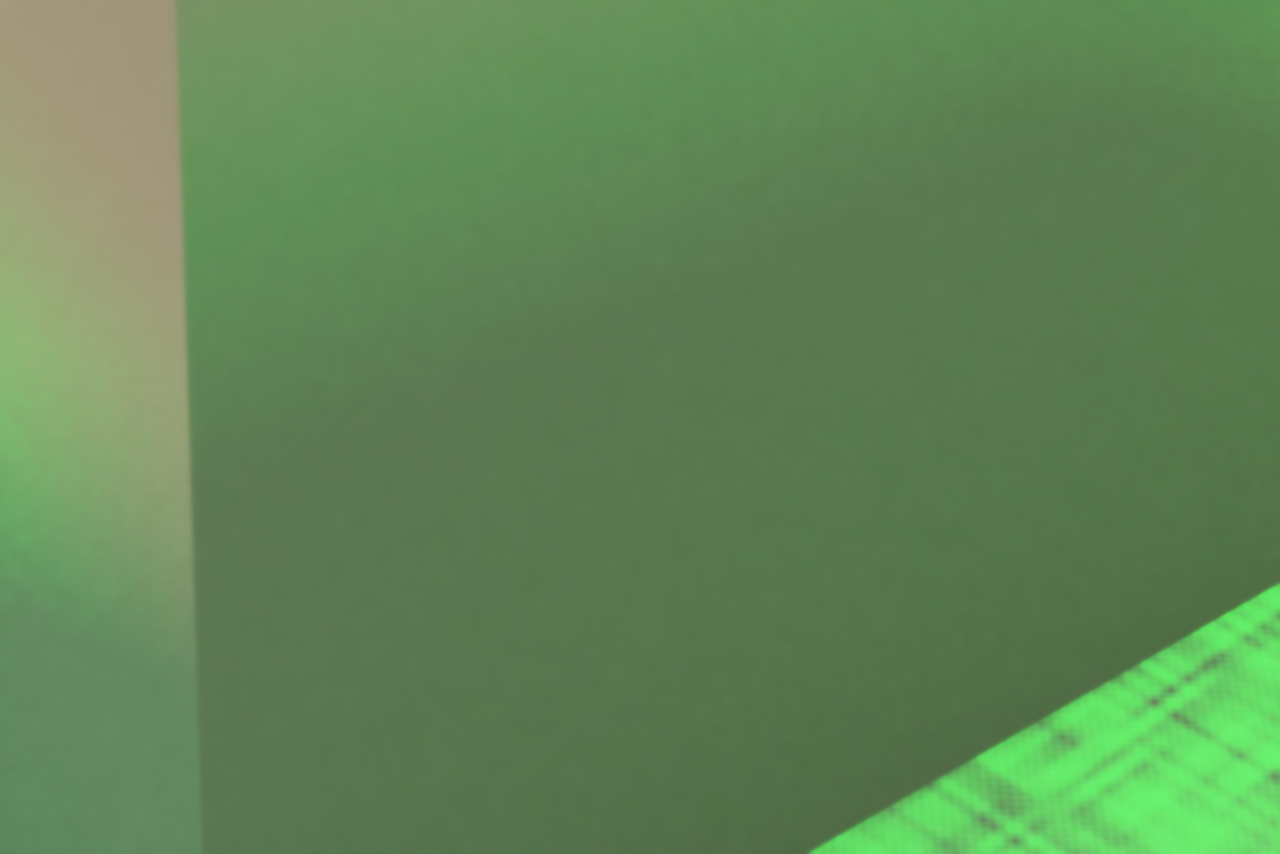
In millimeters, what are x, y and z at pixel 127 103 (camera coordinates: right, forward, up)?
(-45, 344, 29)

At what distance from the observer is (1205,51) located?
0.440 meters

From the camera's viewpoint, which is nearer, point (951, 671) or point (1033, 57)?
point (1033, 57)

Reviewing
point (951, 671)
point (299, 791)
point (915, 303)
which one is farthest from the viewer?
point (951, 671)

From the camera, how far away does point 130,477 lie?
37.0 centimetres

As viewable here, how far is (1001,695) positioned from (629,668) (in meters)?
0.072

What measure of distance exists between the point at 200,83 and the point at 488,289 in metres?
0.048

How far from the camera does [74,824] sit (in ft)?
1.344

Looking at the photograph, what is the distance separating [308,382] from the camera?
36.5cm

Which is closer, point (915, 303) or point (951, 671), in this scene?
point (915, 303)

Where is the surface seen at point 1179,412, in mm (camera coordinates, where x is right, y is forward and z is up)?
(66, 474, 2)

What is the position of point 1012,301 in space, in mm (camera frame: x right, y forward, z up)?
(42, 438, 14)

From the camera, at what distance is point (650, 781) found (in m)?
0.435

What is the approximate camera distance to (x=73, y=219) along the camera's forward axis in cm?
36.0

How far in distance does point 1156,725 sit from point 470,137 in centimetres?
16.1

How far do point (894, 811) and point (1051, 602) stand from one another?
3.2cm

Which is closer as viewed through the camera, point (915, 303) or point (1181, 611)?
point (915, 303)

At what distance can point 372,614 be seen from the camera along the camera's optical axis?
1.274 ft

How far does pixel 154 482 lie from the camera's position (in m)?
0.367

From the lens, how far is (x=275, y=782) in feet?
1.282

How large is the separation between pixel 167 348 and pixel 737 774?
0.382ft

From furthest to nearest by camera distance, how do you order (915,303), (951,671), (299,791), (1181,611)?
1. (1181,611)
2. (951,671)
3. (915,303)
4. (299,791)

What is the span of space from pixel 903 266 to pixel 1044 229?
23 mm
